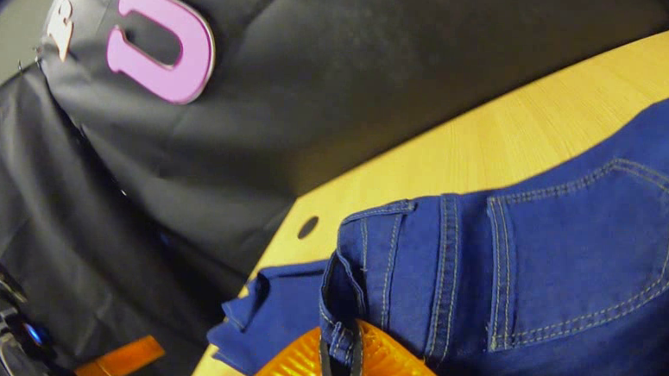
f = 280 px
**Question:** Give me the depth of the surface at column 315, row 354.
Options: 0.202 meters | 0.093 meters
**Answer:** 0.093 meters

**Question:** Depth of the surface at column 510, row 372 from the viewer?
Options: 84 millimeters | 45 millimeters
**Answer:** 84 millimeters

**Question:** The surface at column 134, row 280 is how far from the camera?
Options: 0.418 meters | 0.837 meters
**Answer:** 0.418 meters

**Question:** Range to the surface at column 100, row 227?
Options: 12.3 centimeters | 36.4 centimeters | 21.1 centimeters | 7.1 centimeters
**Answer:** 36.4 centimeters

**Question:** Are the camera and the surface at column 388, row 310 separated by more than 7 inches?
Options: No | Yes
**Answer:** No

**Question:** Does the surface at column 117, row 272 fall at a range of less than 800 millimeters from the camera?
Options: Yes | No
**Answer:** Yes

